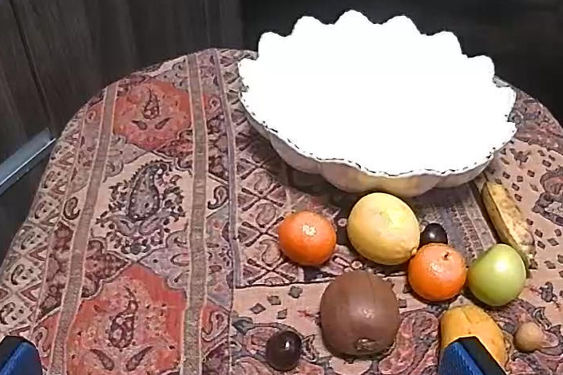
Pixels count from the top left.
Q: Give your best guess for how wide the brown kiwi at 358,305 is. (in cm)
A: 5.6 cm.
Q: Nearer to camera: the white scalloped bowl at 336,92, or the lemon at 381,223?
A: The lemon.
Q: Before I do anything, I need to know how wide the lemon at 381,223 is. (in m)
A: 0.058 m.
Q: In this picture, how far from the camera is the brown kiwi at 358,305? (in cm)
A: 32.0 cm.
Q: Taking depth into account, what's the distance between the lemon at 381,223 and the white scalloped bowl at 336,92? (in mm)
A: 228 mm.
